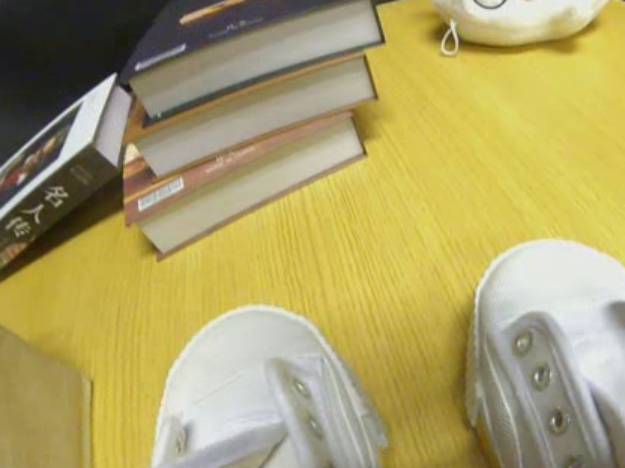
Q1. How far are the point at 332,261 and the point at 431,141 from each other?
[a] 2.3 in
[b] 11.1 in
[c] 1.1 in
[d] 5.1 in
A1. d

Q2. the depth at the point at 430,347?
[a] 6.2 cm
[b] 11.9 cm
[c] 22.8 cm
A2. c

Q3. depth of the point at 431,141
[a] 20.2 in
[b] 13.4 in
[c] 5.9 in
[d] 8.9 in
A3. b

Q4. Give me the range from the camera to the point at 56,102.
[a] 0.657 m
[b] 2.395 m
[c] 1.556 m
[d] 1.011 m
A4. a

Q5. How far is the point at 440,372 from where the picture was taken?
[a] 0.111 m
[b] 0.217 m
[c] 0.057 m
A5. b

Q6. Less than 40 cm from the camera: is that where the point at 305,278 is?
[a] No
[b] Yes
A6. b

